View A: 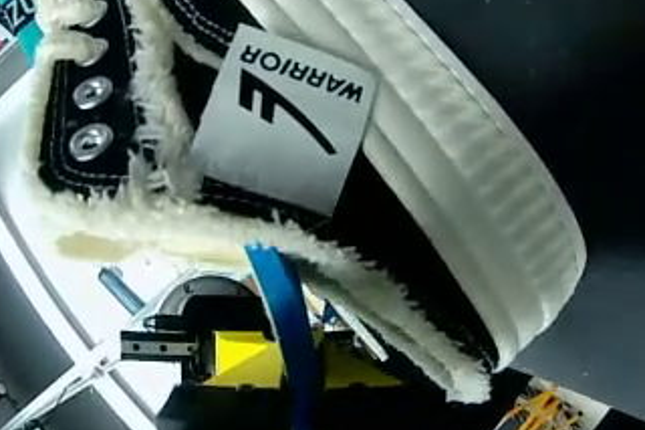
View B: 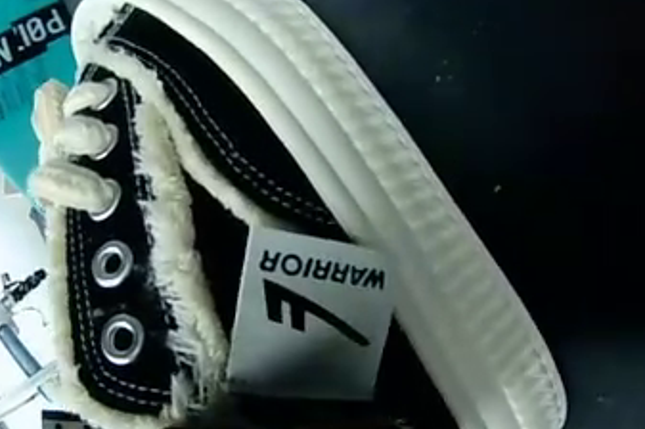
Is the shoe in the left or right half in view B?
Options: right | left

left

